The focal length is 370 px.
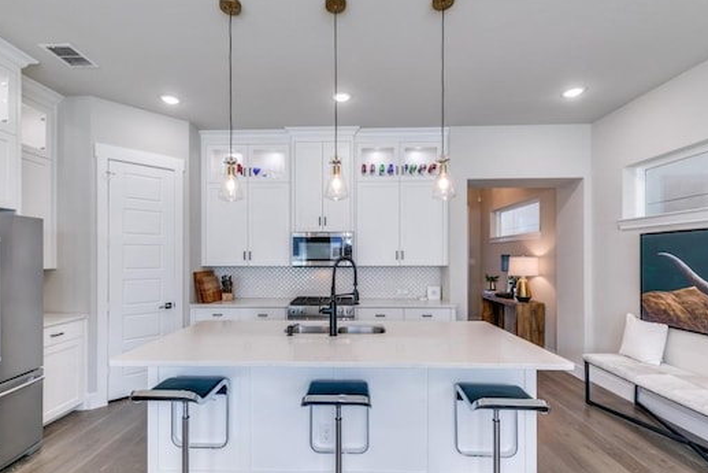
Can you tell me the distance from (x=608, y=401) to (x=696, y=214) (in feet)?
6.24

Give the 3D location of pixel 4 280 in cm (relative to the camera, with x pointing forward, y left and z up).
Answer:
(235, 229, -29)

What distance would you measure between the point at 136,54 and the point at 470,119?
3288 millimetres

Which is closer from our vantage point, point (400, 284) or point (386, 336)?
point (386, 336)

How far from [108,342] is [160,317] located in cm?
51

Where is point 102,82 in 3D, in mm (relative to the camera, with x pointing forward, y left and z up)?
(3246, 2206, 1335)

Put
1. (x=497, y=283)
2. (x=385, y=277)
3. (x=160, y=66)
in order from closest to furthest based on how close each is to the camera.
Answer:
(x=160, y=66)
(x=385, y=277)
(x=497, y=283)

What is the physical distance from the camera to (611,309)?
4.05 m

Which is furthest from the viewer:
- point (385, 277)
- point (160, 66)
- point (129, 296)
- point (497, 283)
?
point (497, 283)

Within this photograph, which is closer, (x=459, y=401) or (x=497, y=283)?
(x=459, y=401)

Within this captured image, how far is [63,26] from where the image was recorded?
8.16ft

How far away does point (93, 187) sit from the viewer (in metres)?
3.47

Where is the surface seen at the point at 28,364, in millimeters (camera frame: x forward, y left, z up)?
(2506, 2295, -896)

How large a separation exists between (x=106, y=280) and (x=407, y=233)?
3.19m

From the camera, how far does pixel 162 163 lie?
390 cm

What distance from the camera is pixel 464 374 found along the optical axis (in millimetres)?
2188

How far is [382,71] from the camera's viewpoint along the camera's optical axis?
3.13m

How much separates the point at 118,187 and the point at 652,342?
16.9 feet

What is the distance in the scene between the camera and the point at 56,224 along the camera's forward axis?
3451mm

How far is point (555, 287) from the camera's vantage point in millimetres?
5196

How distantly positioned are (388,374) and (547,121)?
360 centimetres

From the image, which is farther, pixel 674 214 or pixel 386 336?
pixel 674 214

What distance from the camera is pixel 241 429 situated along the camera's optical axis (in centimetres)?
218
